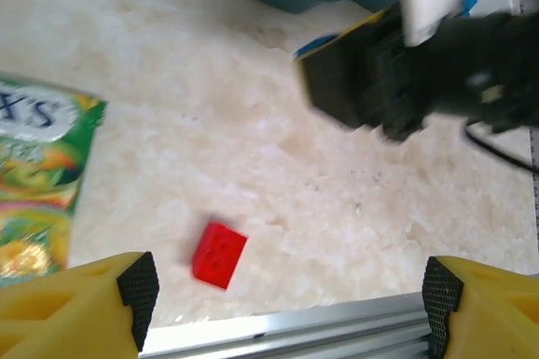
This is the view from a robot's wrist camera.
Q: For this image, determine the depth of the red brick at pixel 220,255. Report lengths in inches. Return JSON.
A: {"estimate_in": 11.9}
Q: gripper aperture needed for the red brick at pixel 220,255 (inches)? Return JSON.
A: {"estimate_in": 1.4}
